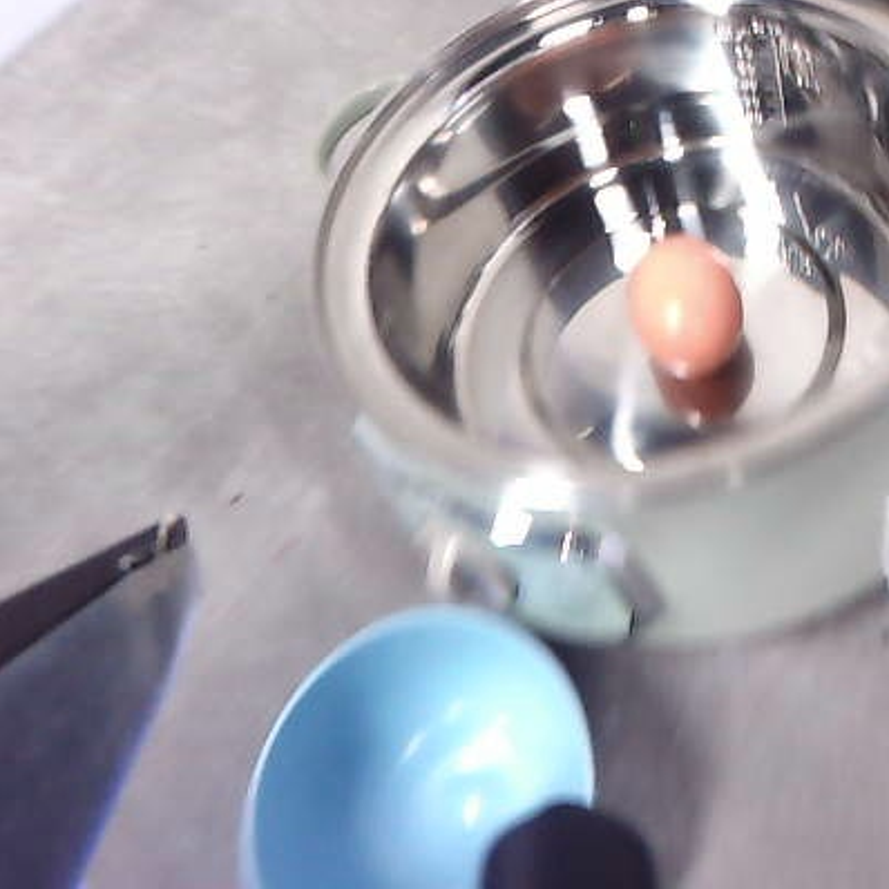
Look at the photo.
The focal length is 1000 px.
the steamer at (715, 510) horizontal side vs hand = Right.
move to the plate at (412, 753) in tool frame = Left 52 millimeters, down 205 millimeters, forward 182 millimeters.
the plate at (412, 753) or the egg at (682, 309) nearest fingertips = The egg.
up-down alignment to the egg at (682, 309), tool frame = Down 47 millimeters.
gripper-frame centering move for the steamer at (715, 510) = Right 46 millimeters, down 71 millimeters.
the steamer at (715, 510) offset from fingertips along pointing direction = 130 millimeters.
